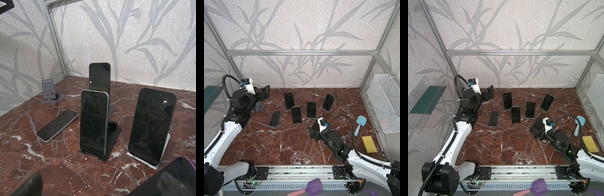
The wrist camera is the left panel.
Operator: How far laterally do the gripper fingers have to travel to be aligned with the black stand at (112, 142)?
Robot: right: 3.8 cm
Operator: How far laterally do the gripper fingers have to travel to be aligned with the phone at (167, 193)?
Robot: right: 4.6 cm
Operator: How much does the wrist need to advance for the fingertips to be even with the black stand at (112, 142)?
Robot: 20.4 cm
